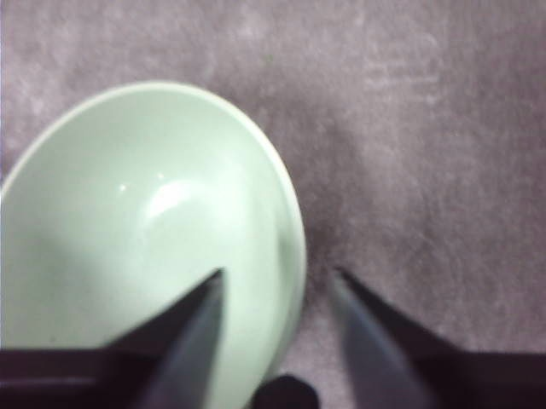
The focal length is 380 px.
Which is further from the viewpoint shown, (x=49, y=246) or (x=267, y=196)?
(x=49, y=246)

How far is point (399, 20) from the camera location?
0.19m

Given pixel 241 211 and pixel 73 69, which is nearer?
pixel 241 211

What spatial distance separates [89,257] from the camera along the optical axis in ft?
0.60

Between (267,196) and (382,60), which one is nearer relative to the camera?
(267,196)

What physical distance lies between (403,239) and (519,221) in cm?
4.4

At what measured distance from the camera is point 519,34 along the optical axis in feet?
0.55

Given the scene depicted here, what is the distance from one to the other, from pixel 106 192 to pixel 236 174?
0.07 m

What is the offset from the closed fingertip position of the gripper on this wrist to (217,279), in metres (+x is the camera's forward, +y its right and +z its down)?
(-0.005, -0.020, -0.006)

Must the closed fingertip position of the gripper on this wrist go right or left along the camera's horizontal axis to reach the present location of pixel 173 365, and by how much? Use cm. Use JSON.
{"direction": "left", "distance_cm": 2.4}

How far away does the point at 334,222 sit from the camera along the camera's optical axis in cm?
17.3

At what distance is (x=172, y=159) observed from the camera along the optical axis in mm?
179

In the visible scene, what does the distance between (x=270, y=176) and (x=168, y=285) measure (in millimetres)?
87

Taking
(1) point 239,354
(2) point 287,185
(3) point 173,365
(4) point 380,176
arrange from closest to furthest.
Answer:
1. (3) point 173,365
2. (2) point 287,185
3. (1) point 239,354
4. (4) point 380,176

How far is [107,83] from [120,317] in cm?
14.1

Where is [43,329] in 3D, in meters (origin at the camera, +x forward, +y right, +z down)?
(0.164, -0.100, 0.054)

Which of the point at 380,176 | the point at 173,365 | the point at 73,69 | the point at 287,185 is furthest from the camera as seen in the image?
the point at 73,69

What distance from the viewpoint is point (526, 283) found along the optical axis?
145 mm

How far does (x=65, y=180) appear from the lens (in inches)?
6.76

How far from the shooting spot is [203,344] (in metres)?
0.10

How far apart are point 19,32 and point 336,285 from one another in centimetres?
29.5

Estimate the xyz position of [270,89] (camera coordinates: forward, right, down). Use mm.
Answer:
(199, -5, -59)

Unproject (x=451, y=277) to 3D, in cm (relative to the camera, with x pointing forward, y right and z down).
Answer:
(15.3, 6.8, 3.0)

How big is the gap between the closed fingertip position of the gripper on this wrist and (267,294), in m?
0.03

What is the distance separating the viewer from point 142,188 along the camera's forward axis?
18.8 centimetres

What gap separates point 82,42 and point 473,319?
0.892ft

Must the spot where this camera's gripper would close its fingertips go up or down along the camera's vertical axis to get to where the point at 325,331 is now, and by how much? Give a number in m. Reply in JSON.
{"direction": "down", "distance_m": 0.025}
